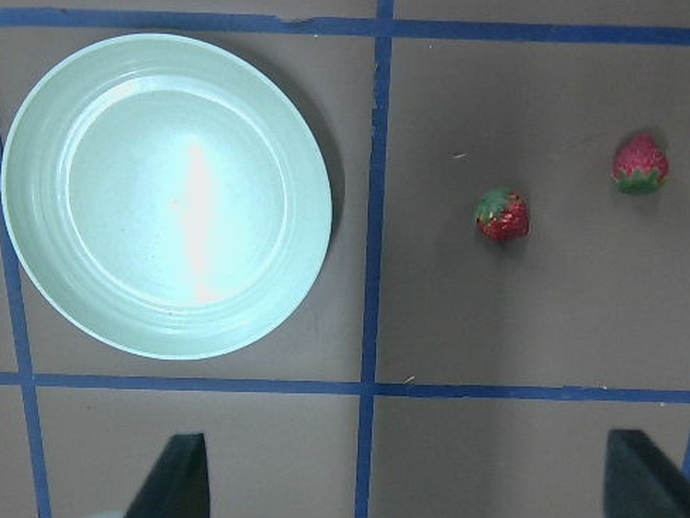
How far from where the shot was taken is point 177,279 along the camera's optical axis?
436 millimetres

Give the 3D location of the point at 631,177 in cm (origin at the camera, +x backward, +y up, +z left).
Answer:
(-39.4, 4.9, -17.1)

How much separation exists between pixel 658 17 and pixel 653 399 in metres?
0.254

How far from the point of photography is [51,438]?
0.480 m

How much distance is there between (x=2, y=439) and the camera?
48.1cm

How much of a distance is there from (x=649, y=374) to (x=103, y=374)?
0.382 metres

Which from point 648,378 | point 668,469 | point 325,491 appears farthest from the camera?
point 325,491

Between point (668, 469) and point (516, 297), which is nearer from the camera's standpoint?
point (668, 469)

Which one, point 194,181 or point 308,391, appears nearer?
point 194,181

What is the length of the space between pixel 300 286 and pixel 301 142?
0.090 metres

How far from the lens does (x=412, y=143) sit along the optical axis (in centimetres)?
41.5

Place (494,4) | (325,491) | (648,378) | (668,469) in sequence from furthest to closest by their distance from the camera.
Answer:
1. (325,491)
2. (648,378)
3. (494,4)
4. (668,469)

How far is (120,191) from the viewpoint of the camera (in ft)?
1.380

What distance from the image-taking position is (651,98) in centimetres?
40.4

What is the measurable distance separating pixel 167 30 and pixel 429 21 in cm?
15.5

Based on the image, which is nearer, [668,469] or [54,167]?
[668,469]

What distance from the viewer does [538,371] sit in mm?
457

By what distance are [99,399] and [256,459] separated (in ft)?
0.392

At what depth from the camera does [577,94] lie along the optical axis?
15.92 inches

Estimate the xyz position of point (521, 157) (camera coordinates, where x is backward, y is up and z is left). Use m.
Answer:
(-0.416, 0.063, -0.111)

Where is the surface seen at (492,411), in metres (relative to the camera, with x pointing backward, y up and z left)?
(-0.467, -0.109, -0.105)

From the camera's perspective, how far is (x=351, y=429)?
0.473 meters

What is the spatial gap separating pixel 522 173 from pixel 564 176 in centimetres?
2.7
